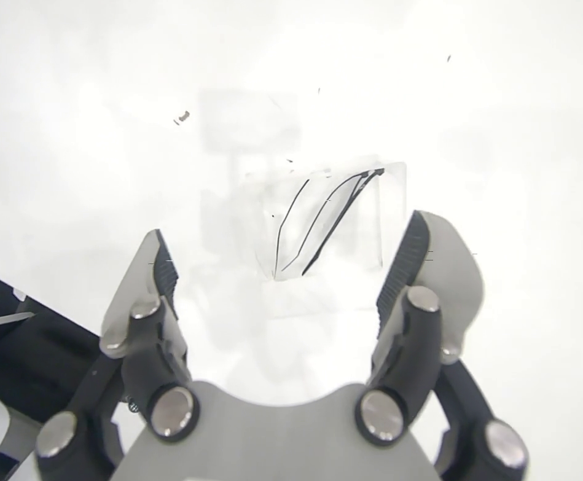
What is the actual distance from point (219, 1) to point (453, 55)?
5.54 inches

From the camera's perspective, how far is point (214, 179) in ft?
0.613

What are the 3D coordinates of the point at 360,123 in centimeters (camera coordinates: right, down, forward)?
(4.4, -7.6, 17.2)

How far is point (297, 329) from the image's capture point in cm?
23.6

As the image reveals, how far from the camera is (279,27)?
151 mm

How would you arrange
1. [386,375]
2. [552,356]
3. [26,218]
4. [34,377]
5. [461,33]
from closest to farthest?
[386,375], [461,33], [26,218], [552,356], [34,377]

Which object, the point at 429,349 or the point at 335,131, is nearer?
the point at 429,349

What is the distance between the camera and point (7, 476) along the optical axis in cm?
24.9

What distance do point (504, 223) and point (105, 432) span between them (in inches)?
9.50

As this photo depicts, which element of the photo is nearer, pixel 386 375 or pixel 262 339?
pixel 386 375

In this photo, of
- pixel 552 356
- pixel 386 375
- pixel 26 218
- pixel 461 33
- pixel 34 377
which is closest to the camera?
pixel 386 375

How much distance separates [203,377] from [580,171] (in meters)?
0.327

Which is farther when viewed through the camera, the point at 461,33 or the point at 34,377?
the point at 34,377

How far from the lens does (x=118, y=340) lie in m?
0.080

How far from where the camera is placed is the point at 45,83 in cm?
16.2

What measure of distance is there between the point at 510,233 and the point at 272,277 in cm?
17.4

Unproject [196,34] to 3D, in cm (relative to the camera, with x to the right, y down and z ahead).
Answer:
(-5.8, -12.4, 15.2)

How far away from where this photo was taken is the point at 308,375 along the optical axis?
0.255m

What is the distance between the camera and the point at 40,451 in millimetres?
63

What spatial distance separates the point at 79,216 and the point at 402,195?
0.779 ft

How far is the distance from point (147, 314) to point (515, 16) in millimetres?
236

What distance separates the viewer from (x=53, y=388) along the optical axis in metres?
0.481

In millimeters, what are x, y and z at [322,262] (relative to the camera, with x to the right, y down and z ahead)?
(22, 16, 211)
